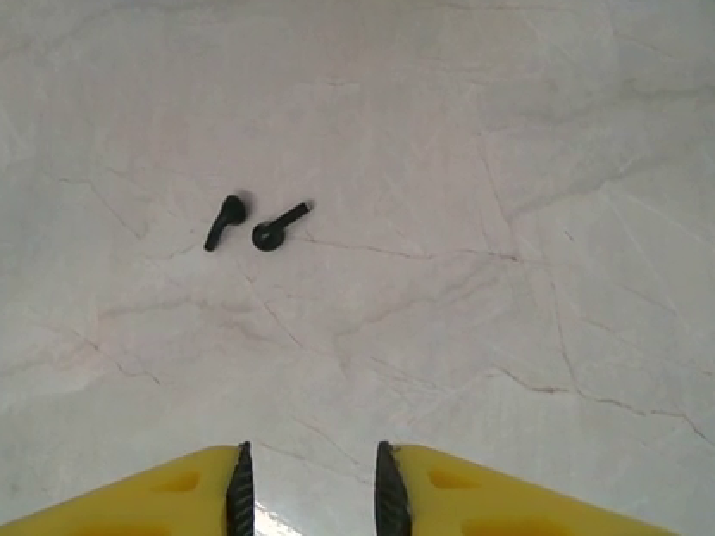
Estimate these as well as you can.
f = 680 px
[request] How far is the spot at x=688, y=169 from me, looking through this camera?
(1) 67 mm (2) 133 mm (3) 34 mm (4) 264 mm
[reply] 4
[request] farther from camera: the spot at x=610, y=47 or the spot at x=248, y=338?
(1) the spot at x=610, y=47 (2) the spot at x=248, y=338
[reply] 2
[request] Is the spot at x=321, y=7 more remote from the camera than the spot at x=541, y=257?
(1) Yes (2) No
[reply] 1
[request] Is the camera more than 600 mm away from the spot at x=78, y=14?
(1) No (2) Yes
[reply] 1
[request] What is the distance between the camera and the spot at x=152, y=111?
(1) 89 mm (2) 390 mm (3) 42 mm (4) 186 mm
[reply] 2
